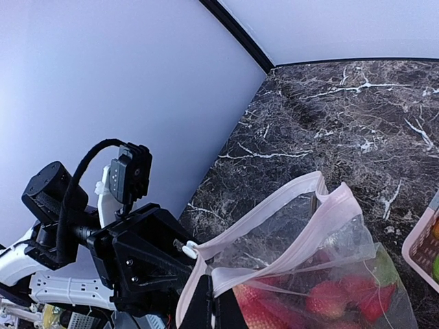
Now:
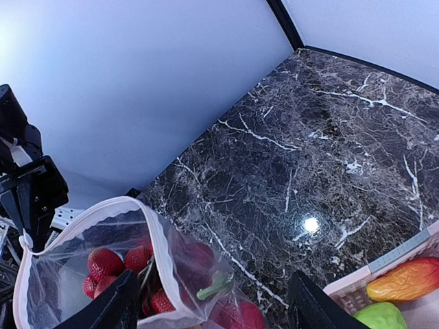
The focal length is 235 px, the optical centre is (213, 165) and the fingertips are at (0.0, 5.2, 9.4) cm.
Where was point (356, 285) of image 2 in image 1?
[423, 234]
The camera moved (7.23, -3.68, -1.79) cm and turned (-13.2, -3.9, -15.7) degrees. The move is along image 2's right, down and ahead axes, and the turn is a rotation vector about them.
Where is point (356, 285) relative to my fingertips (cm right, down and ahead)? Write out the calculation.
Same point in image 1: (423, 234)
Lens distortion: too large to triangulate
Estimated depth ≈ 21.6 cm
Right of the camera ≈ 16.9 cm
Down from the camera ≈ 14.2 cm
From the fingertips = (right, down, depth) − fingertips = (16.9, 14.2, 21.6) − (0.0, 5.2, 9.4) = (16.9, 9.0, 12.2) cm
Is that point where the fingertips would close? no
